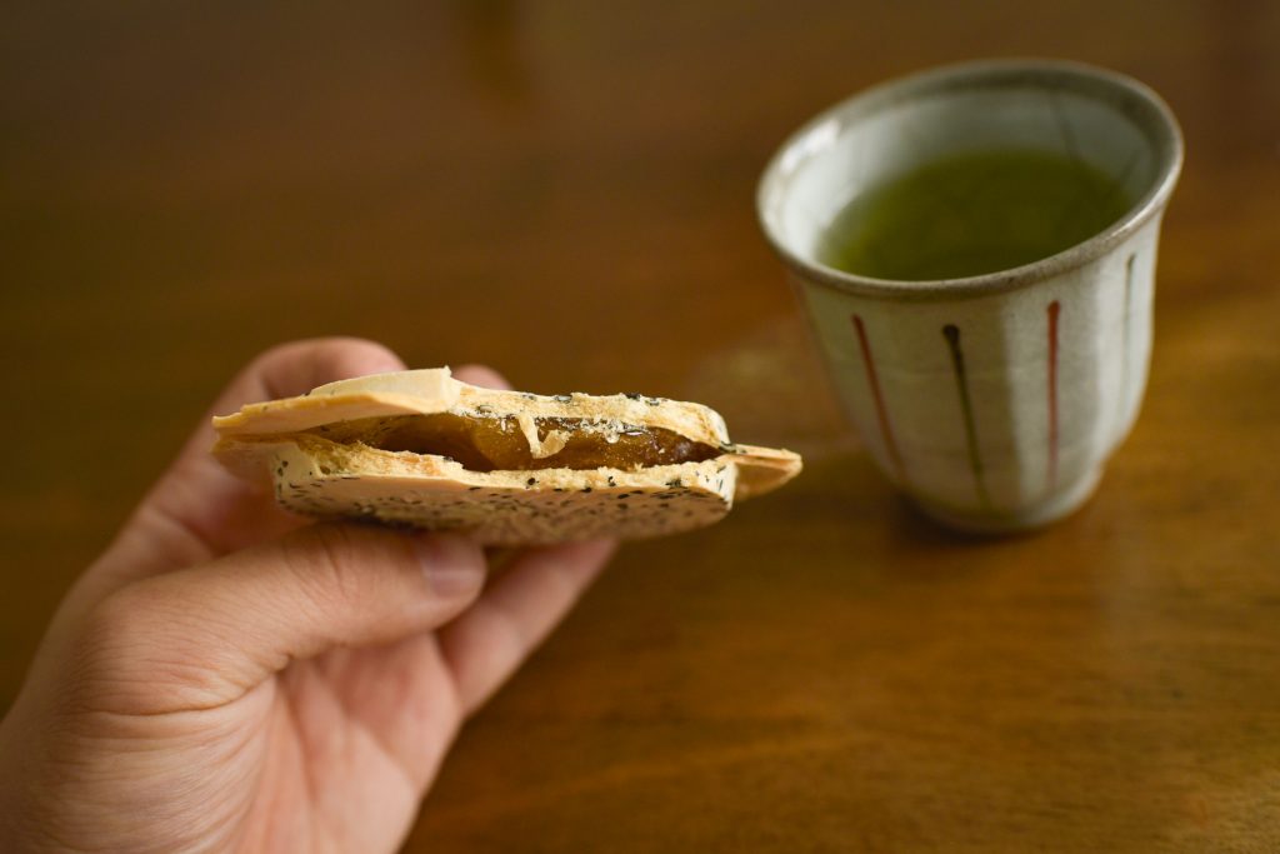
The distance between the lens and the ceramic teacup is 29.3 cm.
In the real scene, the ceramic teacup at 989,336 and the senbei sandwich at 495,460 are separated by 8.5 cm, point to point.
In the depth comparison of the spot at pixel 521,371 and the senbei sandwich, the closer one is the senbei sandwich.
The spot at pixel 1103,295 appears at a camera distance of 29.5 cm.
